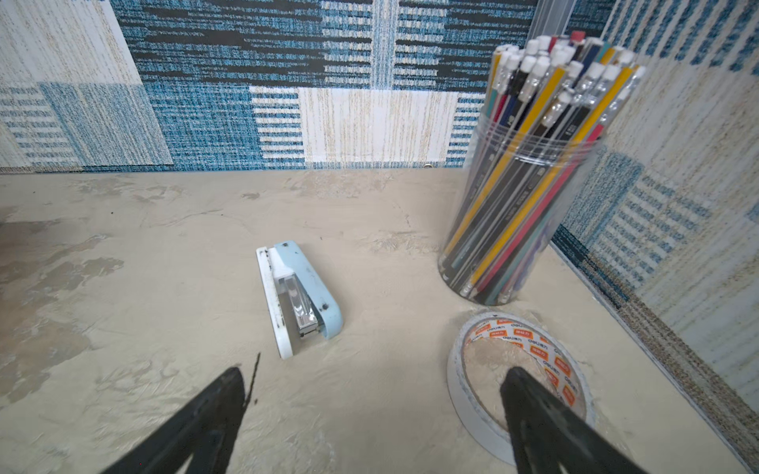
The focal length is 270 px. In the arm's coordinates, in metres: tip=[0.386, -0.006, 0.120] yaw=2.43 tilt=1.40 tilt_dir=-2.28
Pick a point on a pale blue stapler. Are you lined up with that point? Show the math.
Pale blue stapler: at (288, 275)
Spot straight below the gripper: below the picture
Error right in the picture ≈ -0.077 m
Error up in the picture ≈ 0.123 m
Picture right, in the arm's axes = (cos(yaw), sin(yaw)) = (cos(2.43), sin(2.43)) = (-0.757, 0.653)
Picture up, in the arm's axes = (-sin(yaw), cos(yaw)) = (-0.653, -0.757)
Move = error right · picture right + error up · picture up = -0.077 · (-0.757, 0.653) + 0.123 · (-0.653, -0.757) = (-0.022, -0.143) m
Goal = tip + move = (0.386, -0.006) + (-0.022, -0.143) = (0.364, -0.149) m
Distance to move = √((-0.022)² + (-0.143)²) = 0.145 m
Lined up (within 0.02 m)? 0.145 ≥ 0.02, so no
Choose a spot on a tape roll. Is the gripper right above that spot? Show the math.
Tape roll: at (504, 326)
Spot straight below the gripper: below the picture
Error right in the picture ≈ 0.108 m
Error up in the picture ≈ 0.091 m
Picture right, in the arm's axes = (cos(yaw), sin(yaw)) = (cos(2.43), sin(2.43)) = (-0.757, 0.653)
Picture up, in the arm's axes = (-sin(yaw), cos(yaw)) = (-0.653, -0.757)
Move = error right · picture right + error up · picture up = 0.108 · (-0.757, 0.653) + 0.091 · (-0.653, -0.757) = (-0.141, 0.002) m
Goal = tip + move = (0.386, -0.006) + (-0.141, 0.002) = (0.245, -0.004) m
Distance to move = √((-0.141)² + 0.002²) = 0.141 m
Lined up (within 0.02 m)? 0.141 ≥ 0.02, so no
